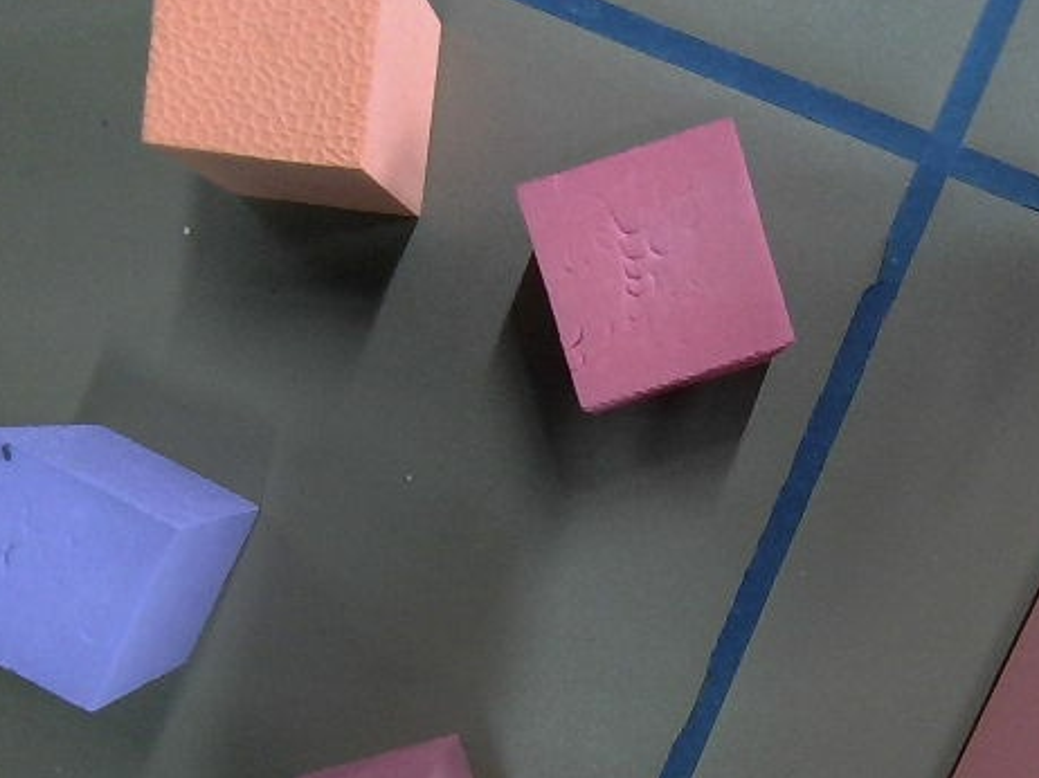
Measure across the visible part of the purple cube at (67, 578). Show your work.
Actual span ≈ 7.9 cm
Edges: (20, 672), (135, 443)
Span in pixels = √((135 - 20)² + (672 - 443)²) = 256 px
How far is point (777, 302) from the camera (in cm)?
27.2
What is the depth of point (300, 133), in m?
0.27
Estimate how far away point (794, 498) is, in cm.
33.6
